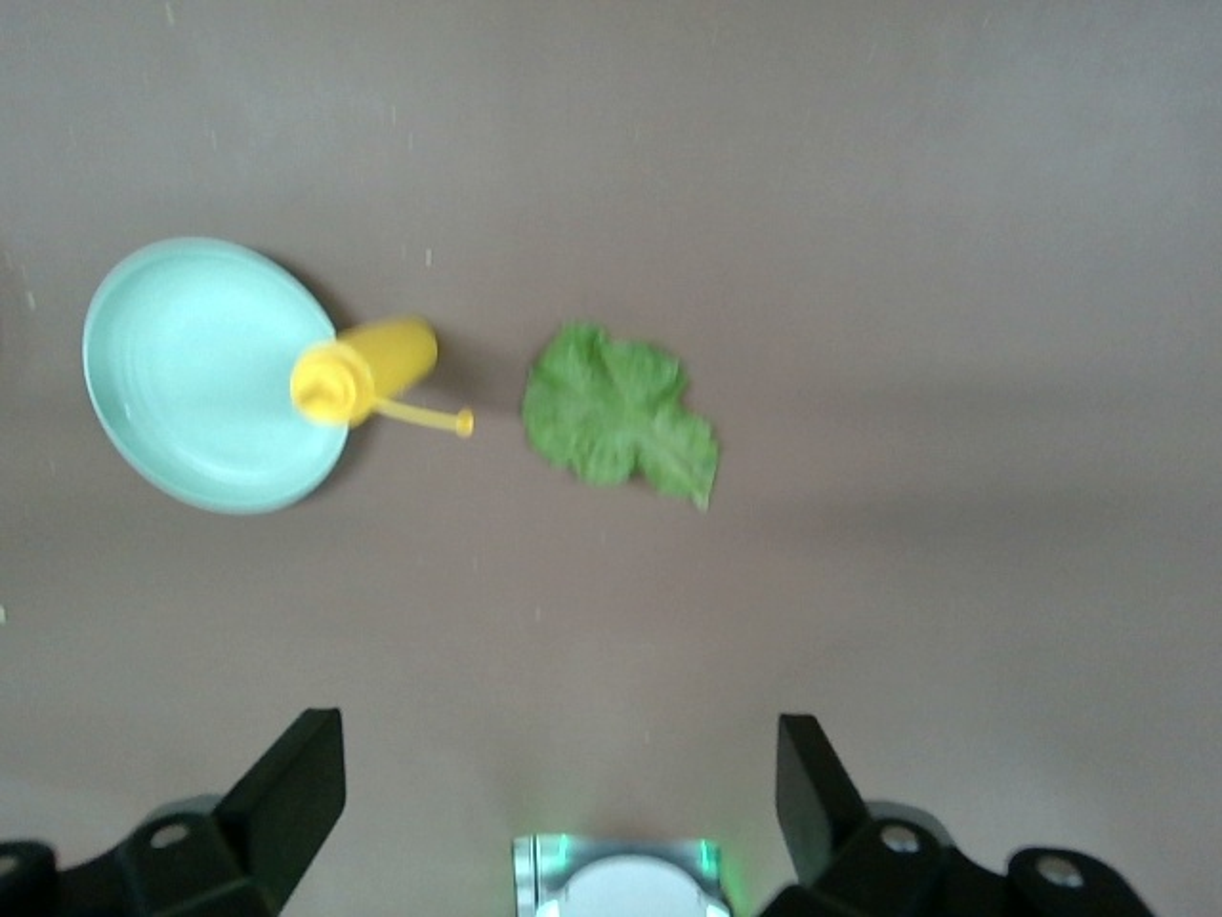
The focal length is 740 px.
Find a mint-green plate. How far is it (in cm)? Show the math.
Pixel: (191, 381)
Edge pixels: (194, 238), (229, 512)
Span in pixels = √((229 − 194)² + (512 − 238)²) = 276 px
Actual span ≈ 20.4 cm
Distance from the camera = focal length × actual span / span in pixels = 740 × 20.4 / 276 = 54.7 cm
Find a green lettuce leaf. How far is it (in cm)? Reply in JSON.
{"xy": [615, 405], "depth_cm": 54.3}
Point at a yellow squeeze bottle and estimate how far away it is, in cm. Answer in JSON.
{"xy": [365, 369], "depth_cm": 41.4}
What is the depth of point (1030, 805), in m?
0.655
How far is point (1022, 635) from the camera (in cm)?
60.1
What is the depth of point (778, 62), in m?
0.478
